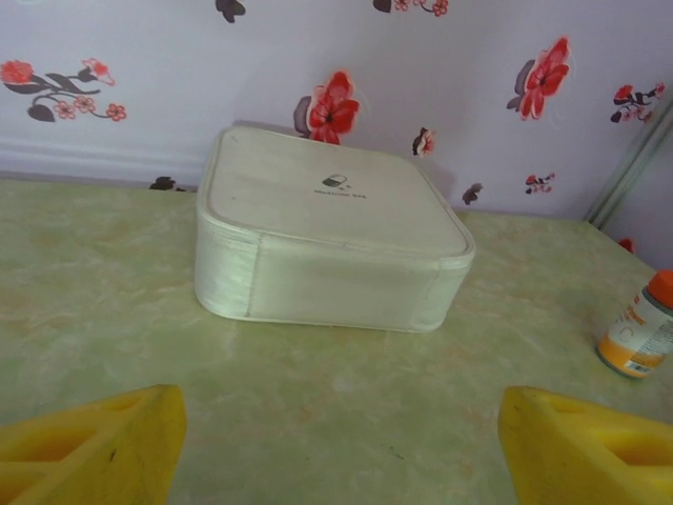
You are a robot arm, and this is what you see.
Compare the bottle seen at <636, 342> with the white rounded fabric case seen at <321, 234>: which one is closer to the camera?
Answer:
the white rounded fabric case
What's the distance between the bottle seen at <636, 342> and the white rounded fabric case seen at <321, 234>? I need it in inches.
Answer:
13.4 inches
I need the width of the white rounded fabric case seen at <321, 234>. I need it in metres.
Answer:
0.250 metres
